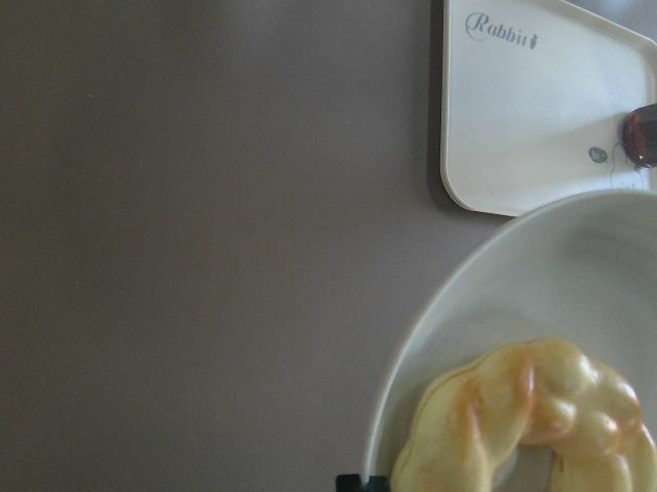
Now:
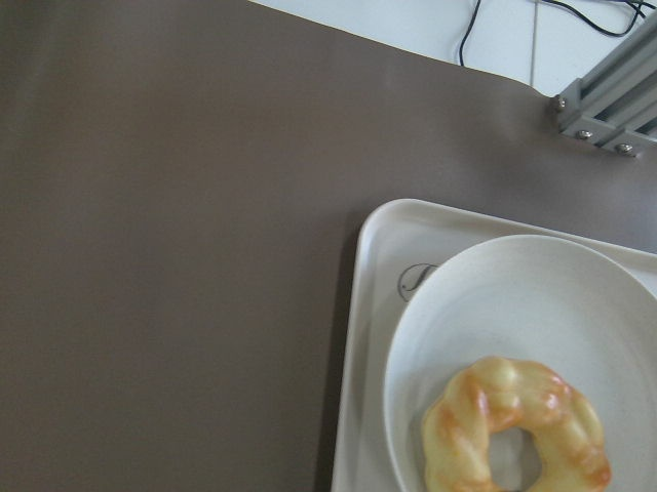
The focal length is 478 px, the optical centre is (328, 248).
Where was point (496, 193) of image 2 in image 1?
out of view
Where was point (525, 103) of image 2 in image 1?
out of view
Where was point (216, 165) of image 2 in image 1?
out of view
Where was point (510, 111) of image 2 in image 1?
out of view
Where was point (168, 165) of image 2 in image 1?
out of view
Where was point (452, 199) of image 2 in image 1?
out of view
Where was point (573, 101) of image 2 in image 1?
out of view
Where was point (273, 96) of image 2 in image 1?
out of view
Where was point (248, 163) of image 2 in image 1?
out of view
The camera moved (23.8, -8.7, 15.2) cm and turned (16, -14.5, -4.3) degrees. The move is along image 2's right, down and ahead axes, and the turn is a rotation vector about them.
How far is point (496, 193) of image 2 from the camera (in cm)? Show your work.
In image 1: out of view, so can't triangulate
Depth by eye ≈ 30.7 cm
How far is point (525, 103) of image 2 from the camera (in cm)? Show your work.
In image 1: out of view, so can't triangulate
Depth by eye ≈ 33.6 cm
